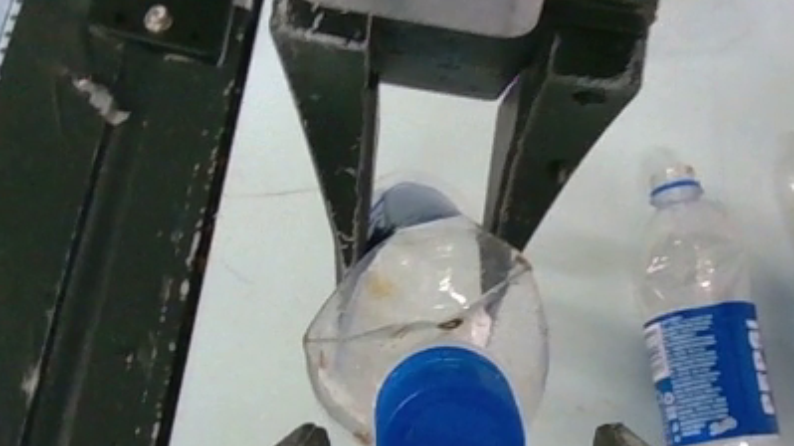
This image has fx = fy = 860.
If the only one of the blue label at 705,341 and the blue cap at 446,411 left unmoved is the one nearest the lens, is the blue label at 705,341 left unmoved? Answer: No.
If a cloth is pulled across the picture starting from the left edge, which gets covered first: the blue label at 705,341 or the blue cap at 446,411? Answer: The blue cap.
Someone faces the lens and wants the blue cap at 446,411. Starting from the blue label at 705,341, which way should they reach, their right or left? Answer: Right.
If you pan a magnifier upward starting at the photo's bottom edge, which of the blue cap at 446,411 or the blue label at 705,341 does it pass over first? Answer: The blue cap.
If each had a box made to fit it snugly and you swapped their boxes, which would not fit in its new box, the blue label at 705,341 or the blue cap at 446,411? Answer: The blue label.
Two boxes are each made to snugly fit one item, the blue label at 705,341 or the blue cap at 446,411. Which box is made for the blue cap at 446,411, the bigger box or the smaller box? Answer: The smaller box.
